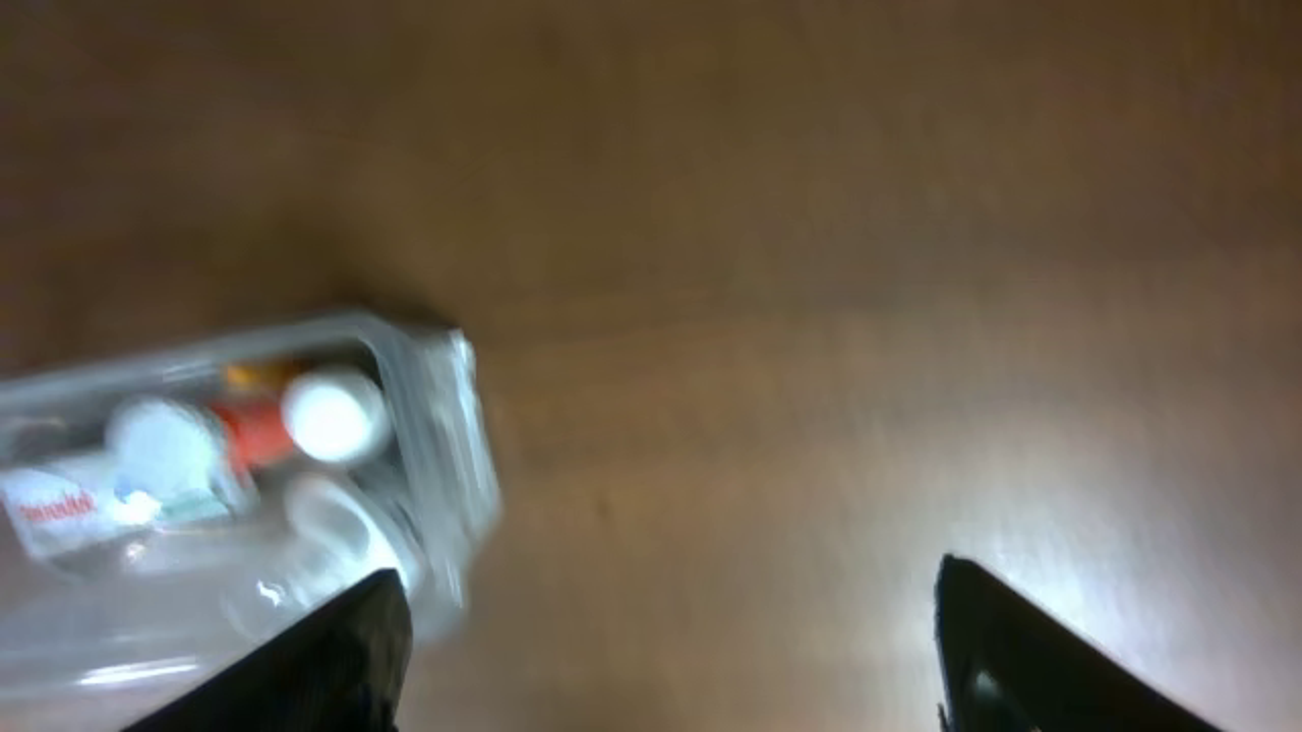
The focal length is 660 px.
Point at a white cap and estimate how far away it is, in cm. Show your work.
Position in the image: (332, 405)
Edge pixels: (289, 431), (384, 400)
Apparent size = sqrt((384 - 289)**2 + (431 - 400)**2) = 100 px
Real size ~ 3.5 cm
Distance = focal length * real size / apparent size = 660 * 3.5 / 100 = 23.1 cm
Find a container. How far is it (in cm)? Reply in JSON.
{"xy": [137, 611], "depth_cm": 38.9}
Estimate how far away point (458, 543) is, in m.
0.275
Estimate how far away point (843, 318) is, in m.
0.327
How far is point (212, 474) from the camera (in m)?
0.217
